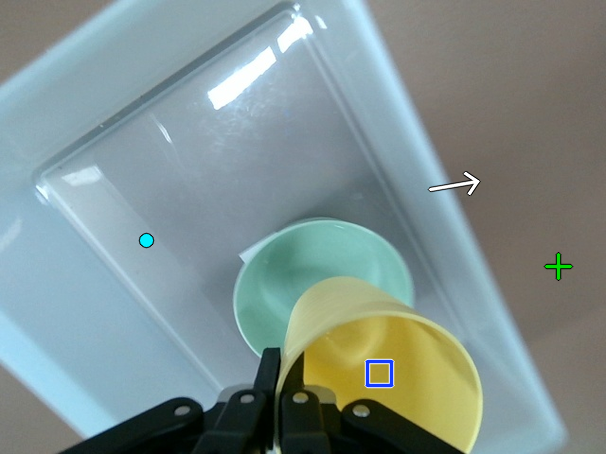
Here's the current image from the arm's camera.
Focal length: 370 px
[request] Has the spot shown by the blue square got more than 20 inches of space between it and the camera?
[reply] No
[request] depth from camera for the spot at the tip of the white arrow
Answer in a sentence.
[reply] The camera depth at the spot at the tip of the white arrow is 10.8 inches.
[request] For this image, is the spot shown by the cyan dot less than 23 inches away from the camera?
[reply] Yes
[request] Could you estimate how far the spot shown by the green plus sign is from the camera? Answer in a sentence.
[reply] The camera sees the spot shown by the green plus sign at a depth of 11.8 inches.
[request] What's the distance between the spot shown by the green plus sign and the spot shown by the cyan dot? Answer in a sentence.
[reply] The Euclidean distance from the spot shown by the green plus sign to the spot shown by the cyan dot measures 13.2 inches.
